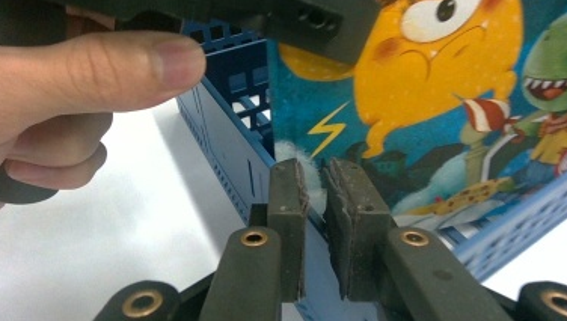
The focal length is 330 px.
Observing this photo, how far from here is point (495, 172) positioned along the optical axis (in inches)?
7.24

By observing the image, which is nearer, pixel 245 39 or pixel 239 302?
pixel 239 302

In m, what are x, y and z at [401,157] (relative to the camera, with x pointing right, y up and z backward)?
(0.057, 0.001, -0.158)

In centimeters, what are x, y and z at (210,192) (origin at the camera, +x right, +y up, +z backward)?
(-5.2, -2.3, -23.4)

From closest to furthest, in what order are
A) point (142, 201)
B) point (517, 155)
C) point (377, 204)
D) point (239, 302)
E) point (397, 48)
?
point (239, 302)
point (377, 204)
point (397, 48)
point (517, 155)
point (142, 201)

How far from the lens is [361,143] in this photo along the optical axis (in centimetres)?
14.7

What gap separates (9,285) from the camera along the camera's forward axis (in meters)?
0.19

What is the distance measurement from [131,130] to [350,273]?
264mm

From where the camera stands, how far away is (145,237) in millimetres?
208

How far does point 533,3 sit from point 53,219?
28.7cm

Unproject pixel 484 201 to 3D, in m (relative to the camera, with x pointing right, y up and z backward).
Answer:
(0.123, -0.025, -0.198)

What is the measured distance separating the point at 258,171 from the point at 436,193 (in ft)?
0.34

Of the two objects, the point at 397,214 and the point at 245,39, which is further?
the point at 245,39

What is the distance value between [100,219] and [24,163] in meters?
0.12

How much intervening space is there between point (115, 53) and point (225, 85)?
13.6 cm

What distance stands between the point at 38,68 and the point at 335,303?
104 millimetres

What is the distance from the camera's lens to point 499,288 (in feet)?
0.58

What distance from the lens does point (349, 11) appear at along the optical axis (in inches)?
4.27

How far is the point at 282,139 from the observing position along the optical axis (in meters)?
0.14

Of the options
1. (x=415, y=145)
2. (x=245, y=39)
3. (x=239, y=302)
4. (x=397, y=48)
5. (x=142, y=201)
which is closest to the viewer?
(x=239, y=302)

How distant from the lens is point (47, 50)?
0.268ft

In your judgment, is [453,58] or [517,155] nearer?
[453,58]

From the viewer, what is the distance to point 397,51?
0.414ft
